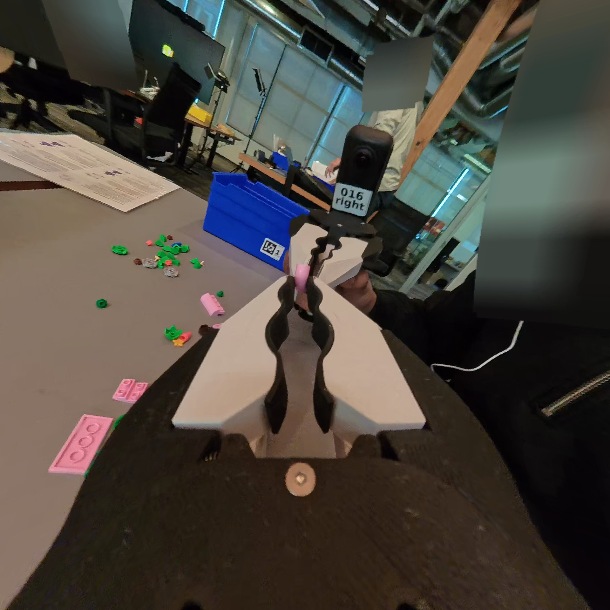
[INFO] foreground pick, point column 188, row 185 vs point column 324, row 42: Point column 188, row 185
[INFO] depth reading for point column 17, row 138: 0.41 m
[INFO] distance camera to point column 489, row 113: 3.13 m
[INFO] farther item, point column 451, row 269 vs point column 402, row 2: Point column 451, row 269
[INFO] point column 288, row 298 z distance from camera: 0.12 m
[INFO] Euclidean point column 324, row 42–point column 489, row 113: 3.39 m
